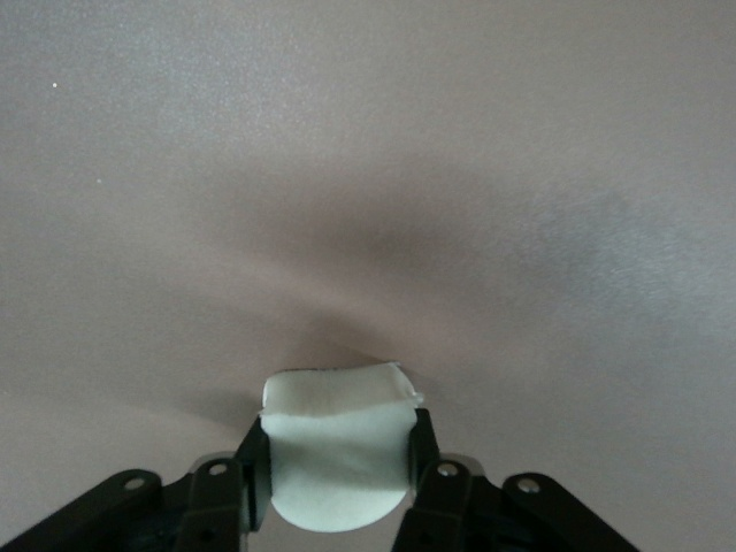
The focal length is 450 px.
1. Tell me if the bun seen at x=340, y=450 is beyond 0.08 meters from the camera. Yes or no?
Yes
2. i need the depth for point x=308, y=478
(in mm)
136
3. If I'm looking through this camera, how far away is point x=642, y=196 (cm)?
15.0
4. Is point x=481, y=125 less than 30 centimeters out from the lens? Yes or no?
Yes
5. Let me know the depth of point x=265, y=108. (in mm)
137
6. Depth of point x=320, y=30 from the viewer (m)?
0.132
